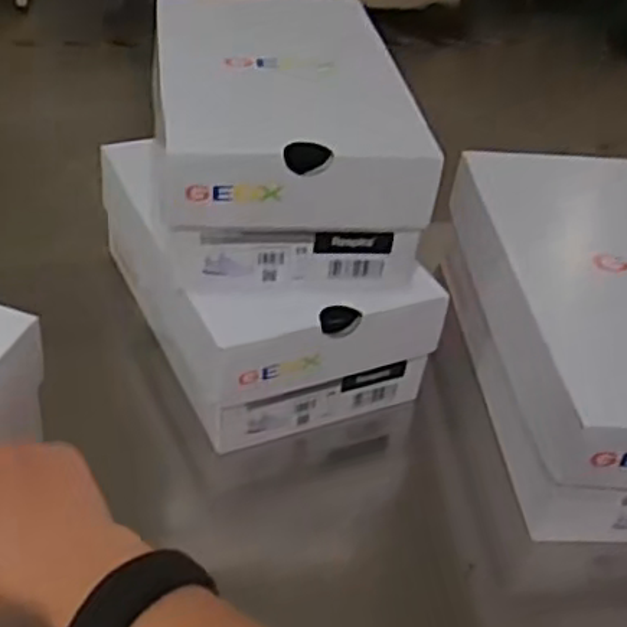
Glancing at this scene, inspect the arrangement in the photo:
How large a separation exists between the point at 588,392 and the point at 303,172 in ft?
2.67

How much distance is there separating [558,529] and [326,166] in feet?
0.91

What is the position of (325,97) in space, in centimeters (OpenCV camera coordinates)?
(0.8, -14.5, 57.5)

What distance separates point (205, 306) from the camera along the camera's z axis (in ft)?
1.81

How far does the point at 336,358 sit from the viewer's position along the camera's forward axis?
57.9 centimetres

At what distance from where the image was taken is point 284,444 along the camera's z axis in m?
0.61

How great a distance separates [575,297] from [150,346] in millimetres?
671

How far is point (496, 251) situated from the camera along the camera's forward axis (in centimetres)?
61.8

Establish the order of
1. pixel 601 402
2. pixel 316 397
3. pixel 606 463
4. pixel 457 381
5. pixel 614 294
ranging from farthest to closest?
1. pixel 601 402
2. pixel 614 294
3. pixel 457 381
4. pixel 316 397
5. pixel 606 463

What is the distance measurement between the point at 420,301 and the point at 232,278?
0.13 m

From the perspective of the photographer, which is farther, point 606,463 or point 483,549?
point 483,549

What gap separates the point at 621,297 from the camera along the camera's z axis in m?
1.05

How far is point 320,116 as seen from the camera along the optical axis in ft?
1.82

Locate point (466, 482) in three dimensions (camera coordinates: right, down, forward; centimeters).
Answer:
(12.4, 13.7, 69.9)

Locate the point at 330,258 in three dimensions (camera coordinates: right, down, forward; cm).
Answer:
(1.1, -3.6, 56.9)

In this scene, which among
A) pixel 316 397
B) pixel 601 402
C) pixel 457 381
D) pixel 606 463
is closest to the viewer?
pixel 606 463

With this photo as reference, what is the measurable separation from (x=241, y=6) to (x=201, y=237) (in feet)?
0.77

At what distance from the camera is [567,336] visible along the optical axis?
120.4 centimetres

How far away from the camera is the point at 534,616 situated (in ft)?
2.13

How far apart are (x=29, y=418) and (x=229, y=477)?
15.3 cm

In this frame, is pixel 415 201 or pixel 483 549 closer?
pixel 415 201

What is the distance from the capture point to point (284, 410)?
1.941 feet

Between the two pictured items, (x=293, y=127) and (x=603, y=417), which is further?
(x=603, y=417)
